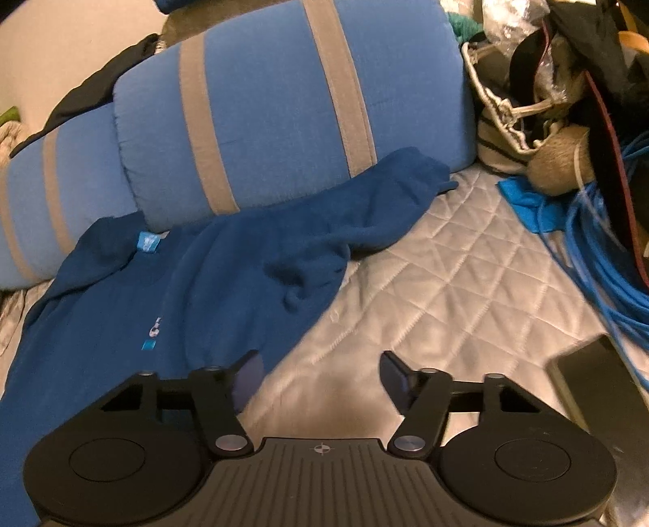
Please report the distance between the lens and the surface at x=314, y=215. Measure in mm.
352
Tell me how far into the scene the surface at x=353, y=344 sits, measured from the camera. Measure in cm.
23.4
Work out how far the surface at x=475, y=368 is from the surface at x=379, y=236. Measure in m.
0.150
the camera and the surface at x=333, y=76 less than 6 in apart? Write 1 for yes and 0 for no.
0
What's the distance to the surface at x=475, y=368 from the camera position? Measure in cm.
19.1
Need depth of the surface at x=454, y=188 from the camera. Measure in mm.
365
